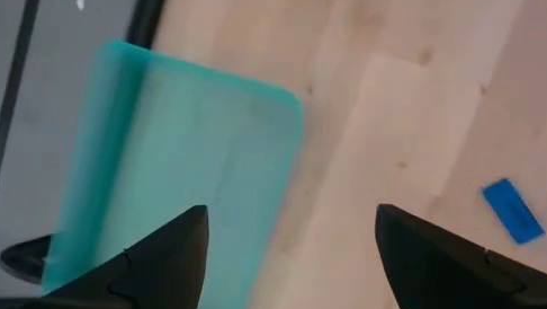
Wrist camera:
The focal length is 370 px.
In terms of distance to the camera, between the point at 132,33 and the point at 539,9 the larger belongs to the point at 132,33.
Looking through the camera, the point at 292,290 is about 0.336m away.
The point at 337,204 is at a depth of 0.324m.
